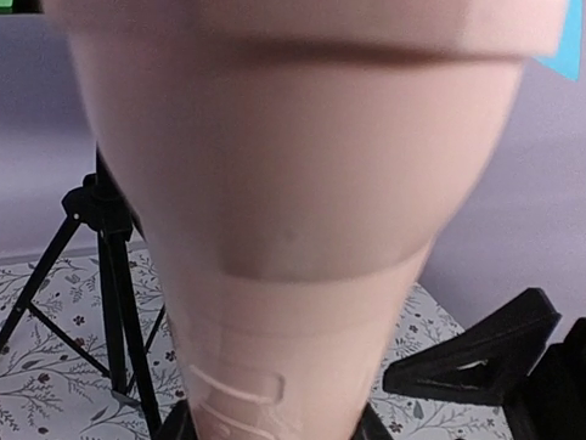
Query: How far away from the viewer does the surface at (117, 323) sit? In cm, please.
Result: approximately 36.0 cm
Query: Looking at this photo, would you say the surface at (510, 127) is nearer to the camera than the surface at (381, 156)?
Result: no
Query: am i right that the surface at (314, 321) is further from camera than the surface at (124, 270)
Result: no
Query: Which is at less depth: the surface at (310, 212) or the surface at (497, 230)?
Result: the surface at (310, 212)
Query: Measure the straight-line distance from the surface at (497, 230) to the surface at (117, 323). In cm, please.
Result: approximately 62.4 cm
Query: I need the actual distance from the surface at (314, 321) to the surface at (310, 212), not the on-screen one. In cm, please.
Result: approximately 1.6 cm
